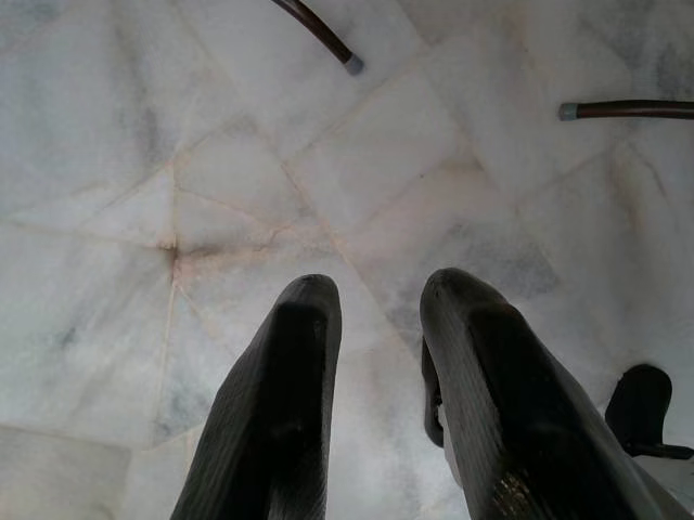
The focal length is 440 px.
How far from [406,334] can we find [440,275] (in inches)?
23.05

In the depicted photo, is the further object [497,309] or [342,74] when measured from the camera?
[342,74]

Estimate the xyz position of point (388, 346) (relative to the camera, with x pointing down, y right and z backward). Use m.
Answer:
(0.130, 0.061, -0.667)

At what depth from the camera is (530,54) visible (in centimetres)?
69.2

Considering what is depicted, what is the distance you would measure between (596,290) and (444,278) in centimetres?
67.5

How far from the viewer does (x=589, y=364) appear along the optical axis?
0.655m

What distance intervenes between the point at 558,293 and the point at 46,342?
0.810 m

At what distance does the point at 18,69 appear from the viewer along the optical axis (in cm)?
76.0

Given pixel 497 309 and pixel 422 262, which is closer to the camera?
pixel 497 309

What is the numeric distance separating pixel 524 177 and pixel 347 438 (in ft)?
1.587

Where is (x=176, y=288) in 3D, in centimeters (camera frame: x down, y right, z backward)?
(4.4, -27.2, -69.4)

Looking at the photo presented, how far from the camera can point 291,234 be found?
27.15 inches

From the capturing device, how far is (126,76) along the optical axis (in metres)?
0.732

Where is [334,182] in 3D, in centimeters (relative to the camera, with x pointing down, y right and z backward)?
(-12.3, -2.2, -69.2)

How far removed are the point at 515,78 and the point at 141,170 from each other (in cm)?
61.9

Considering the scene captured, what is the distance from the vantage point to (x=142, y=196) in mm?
710

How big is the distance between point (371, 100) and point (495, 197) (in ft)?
0.815

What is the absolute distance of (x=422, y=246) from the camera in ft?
2.223

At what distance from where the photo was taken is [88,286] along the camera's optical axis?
703 mm

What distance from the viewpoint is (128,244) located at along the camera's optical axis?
27.74 inches
